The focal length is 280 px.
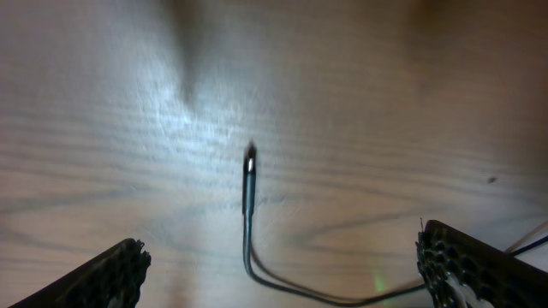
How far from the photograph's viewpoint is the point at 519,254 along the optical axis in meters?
0.241

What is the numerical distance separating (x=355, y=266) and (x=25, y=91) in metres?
0.241

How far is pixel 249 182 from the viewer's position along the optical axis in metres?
0.158

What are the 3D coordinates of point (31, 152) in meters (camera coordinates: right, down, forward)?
(-0.116, 0.000, 0.133)

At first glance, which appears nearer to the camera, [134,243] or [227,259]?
[134,243]

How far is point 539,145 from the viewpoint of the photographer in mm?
160

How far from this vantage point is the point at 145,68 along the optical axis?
113 millimetres

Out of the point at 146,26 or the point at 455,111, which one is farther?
the point at 455,111

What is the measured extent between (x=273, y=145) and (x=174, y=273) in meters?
0.142

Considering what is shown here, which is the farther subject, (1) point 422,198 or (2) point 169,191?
(1) point 422,198

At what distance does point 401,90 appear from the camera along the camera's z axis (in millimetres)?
129

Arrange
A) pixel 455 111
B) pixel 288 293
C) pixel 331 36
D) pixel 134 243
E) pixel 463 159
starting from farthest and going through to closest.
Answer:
pixel 288 293
pixel 463 159
pixel 455 111
pixel 331 36
pixel 134 243

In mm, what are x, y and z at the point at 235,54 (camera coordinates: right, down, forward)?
(-14, -40, 112)

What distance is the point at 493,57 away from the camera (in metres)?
0.123

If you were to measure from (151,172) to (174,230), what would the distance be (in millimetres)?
52

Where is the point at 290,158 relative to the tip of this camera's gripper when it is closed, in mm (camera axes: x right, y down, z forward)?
(11, -32, 55)

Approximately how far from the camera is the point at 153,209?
0.166 m

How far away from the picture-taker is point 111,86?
116mm

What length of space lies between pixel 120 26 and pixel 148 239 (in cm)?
13.6

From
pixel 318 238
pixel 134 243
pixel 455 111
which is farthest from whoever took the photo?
pixel 318 238

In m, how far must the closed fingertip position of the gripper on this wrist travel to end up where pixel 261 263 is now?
0.130

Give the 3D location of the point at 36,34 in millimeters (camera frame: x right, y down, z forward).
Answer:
(-86, -43, 101)

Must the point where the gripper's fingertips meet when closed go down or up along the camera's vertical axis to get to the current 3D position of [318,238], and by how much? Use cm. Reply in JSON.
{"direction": "down", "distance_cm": 2.7}

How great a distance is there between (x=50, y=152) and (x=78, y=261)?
10.1 cm

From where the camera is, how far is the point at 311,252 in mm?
212

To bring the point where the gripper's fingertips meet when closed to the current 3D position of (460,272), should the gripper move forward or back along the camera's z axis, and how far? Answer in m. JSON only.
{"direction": "back", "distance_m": 0.019}

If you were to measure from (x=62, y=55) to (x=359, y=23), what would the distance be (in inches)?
4.58
